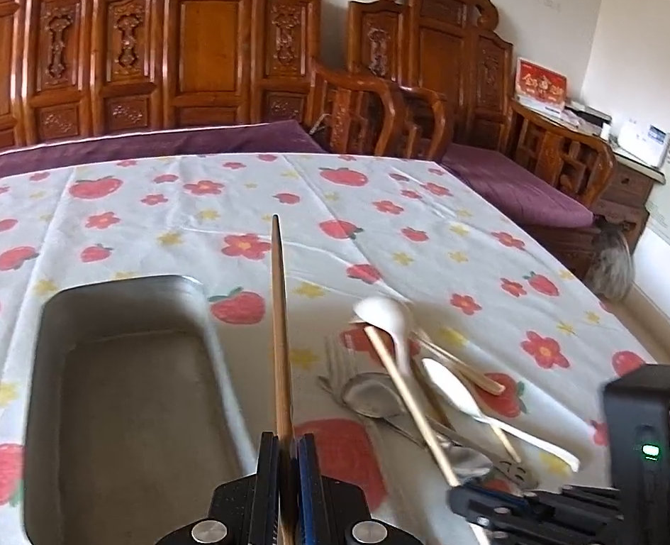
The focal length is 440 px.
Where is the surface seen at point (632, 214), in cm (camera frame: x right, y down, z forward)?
(123.4, -28.6, 149.7)

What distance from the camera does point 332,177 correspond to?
688mm

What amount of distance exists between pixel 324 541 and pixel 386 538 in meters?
0.012

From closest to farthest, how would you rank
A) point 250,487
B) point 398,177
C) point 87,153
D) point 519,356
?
point 250,487
point 519,356
point 398,177
point 87,153

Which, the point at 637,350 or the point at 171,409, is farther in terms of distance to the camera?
the point at 637,350

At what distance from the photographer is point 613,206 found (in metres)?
1.431

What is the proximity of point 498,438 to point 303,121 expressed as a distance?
4.108 ft

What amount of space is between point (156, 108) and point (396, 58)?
81.4 centimetres

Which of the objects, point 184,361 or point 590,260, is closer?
point 184,361

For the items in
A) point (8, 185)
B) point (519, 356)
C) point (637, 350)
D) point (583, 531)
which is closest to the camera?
point (583, 531)

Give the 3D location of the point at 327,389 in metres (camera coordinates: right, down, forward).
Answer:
(-0.005, 0.086, 0.313)

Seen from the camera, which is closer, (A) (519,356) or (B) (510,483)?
(B) (510,483)

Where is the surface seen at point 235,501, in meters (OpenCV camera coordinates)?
(-0.021, 0.050, 0.085)

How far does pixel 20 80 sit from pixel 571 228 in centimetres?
169.1

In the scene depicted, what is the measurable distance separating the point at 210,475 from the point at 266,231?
12.36 inches

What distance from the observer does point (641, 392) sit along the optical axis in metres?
0.127

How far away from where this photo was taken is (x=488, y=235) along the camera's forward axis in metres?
0.614

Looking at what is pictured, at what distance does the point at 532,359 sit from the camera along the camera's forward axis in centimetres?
39.0

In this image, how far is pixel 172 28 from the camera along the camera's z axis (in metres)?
1.110

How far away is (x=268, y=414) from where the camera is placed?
285 mm

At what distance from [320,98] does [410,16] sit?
0.491m

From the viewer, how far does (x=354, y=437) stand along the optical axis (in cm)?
28.2

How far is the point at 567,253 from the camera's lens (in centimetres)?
121.8
